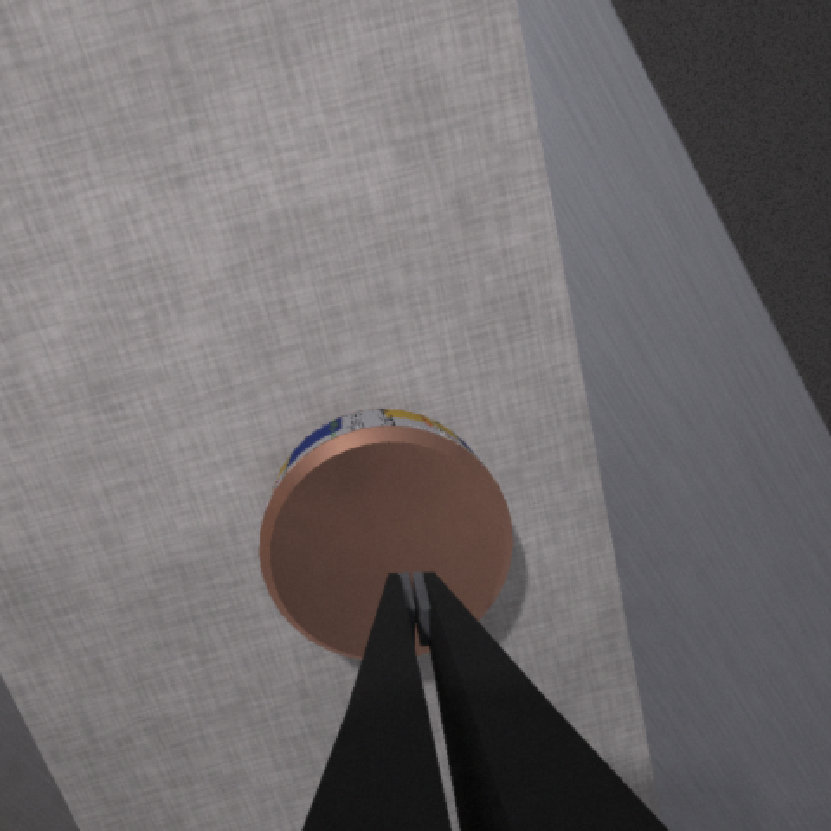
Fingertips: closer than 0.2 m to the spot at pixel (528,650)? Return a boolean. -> True
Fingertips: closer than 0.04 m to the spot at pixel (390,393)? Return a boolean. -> False
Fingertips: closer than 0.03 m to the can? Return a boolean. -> False
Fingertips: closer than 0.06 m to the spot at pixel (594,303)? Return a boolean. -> False
